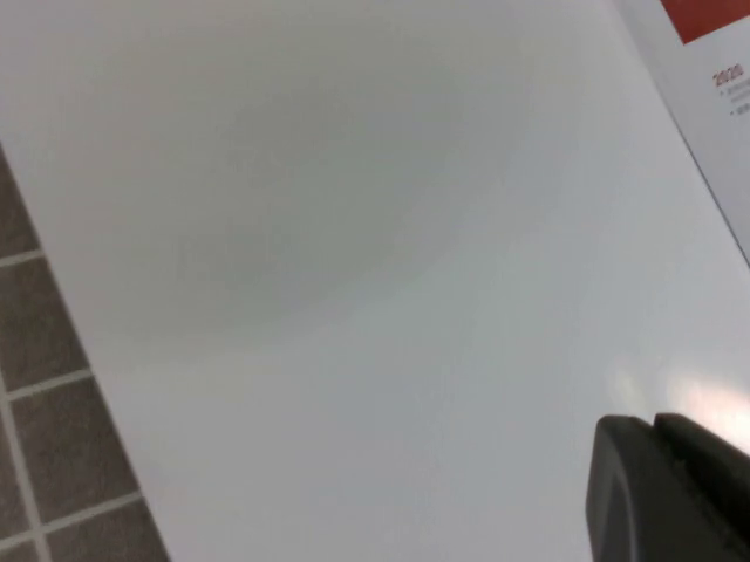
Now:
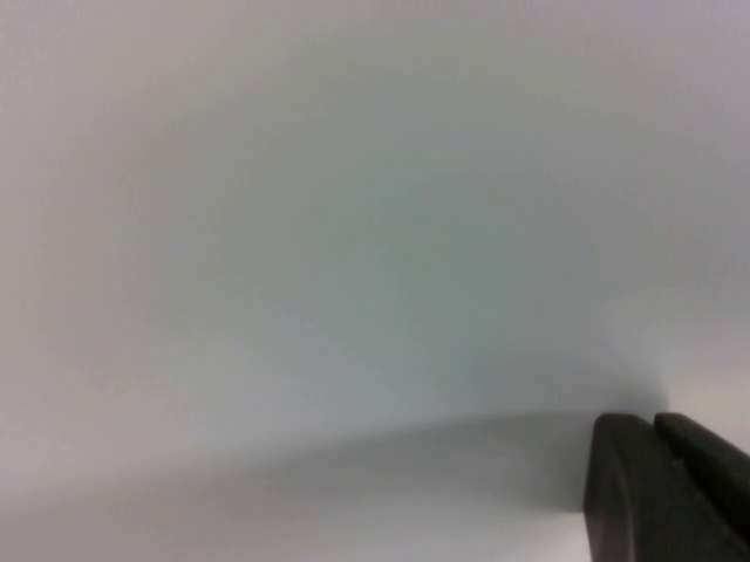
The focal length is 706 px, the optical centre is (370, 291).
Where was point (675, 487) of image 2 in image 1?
on the gripper
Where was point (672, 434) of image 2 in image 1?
on the gripper
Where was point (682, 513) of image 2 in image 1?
on the gripper
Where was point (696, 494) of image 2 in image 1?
on the gripper
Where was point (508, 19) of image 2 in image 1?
[398, 228]
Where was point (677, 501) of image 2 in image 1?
on the gripper
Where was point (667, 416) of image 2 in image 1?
on the gripper
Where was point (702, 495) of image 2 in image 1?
on the gripper
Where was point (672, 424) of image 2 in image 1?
on the gripper
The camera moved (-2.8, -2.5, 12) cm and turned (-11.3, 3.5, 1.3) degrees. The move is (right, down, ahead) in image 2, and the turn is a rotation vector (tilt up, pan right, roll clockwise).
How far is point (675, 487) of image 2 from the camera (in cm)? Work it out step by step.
In image 1: it moves with the camera, so can't triangulate
Depth by eye: about 8.6 cm
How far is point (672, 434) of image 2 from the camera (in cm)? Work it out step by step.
In image 1: it moves with the camera, so can't triangulate
Depth by eye: about 10.2 cm
